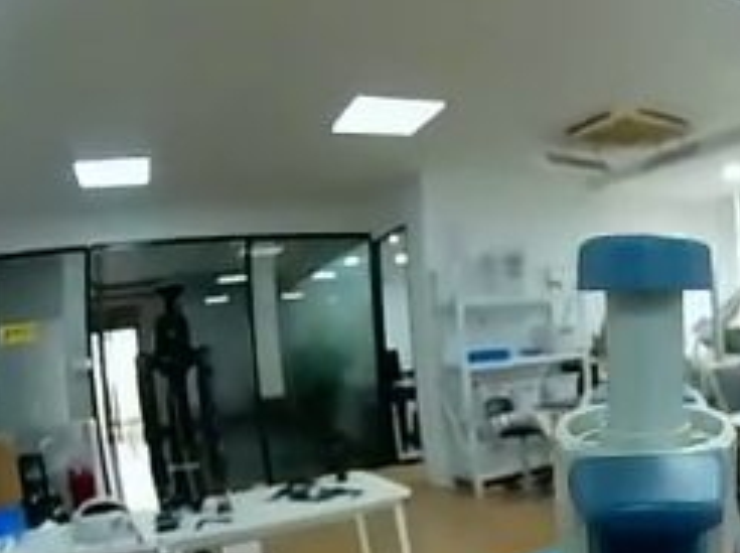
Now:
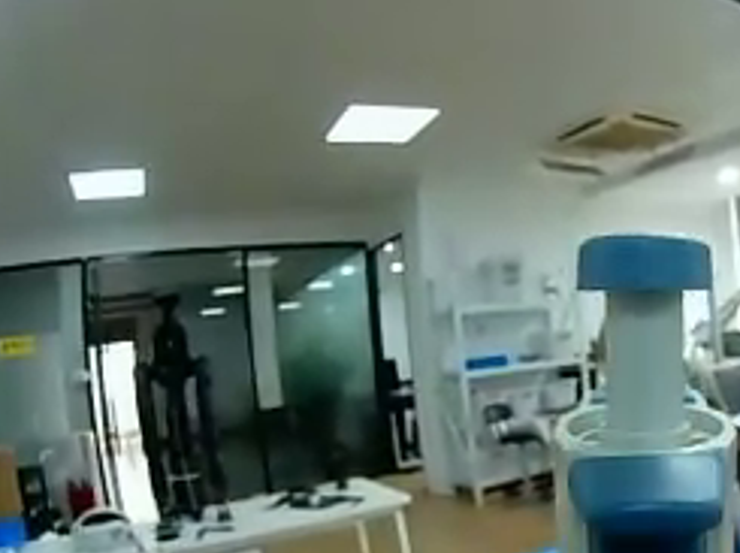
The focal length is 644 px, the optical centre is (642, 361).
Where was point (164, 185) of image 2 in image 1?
[168, 174]
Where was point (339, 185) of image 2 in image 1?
[344, 176]
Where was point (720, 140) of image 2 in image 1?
[725, 137]
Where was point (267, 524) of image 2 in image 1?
[266, 516]
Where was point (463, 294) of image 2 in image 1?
[466, 286]
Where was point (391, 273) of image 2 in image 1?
[394, 264]
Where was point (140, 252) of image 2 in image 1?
[143, 240]
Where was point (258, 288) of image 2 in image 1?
[261, 277]
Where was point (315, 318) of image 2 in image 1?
[318, 309]
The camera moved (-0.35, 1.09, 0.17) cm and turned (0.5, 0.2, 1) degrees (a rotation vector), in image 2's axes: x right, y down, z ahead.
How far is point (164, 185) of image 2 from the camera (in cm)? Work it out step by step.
Match in image 1: (168, 174)
Lens distortion: too large to triangulate
Depth ≈ 369.2 cm
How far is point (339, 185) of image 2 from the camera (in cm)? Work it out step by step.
Match in image 1: (344, 176)
Lens distortion: too large to triangulate
Depth ≈ 474.5 cm
